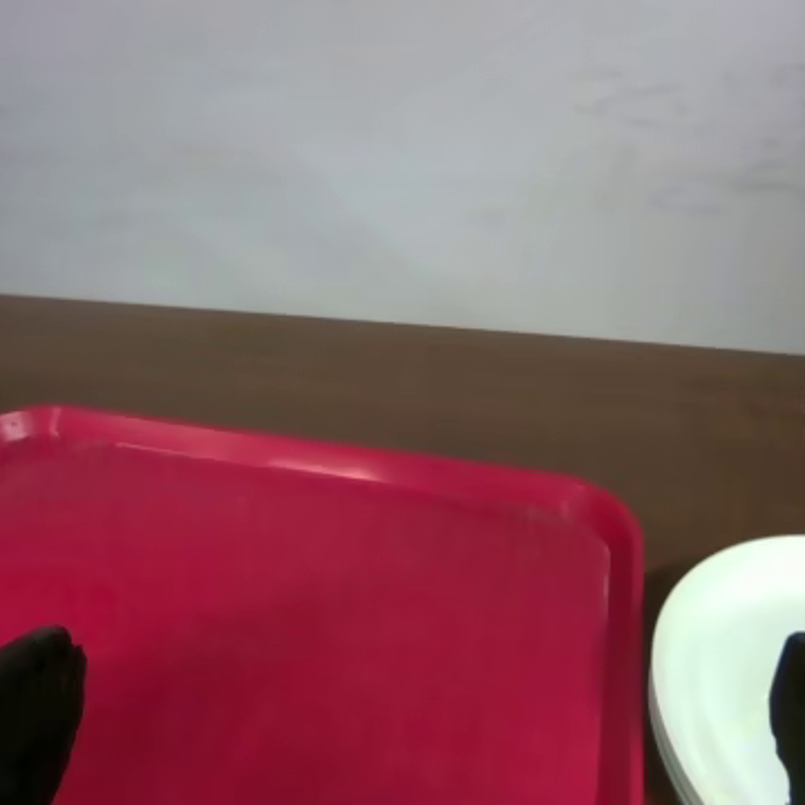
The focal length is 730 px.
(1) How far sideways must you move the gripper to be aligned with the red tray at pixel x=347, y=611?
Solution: Should be 3.6 centimetres left.
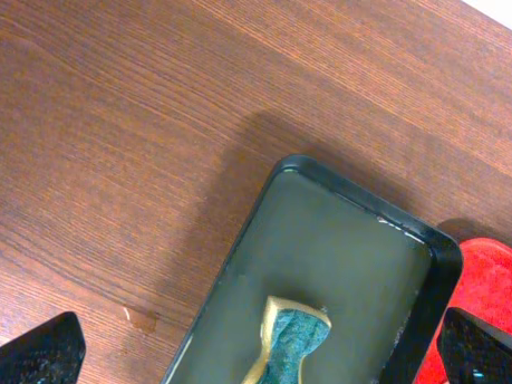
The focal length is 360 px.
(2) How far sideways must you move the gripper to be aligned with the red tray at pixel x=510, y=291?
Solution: Should be 24.7 centimetres right.
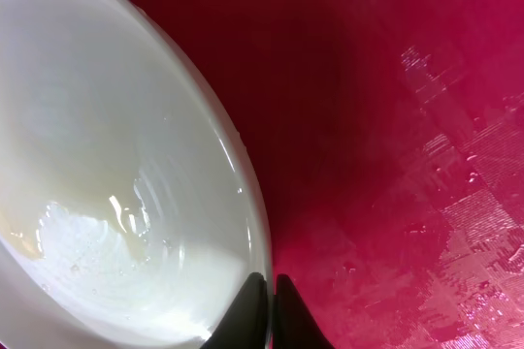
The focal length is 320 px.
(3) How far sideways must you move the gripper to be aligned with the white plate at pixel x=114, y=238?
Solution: Should be 6.6 centimetres left.
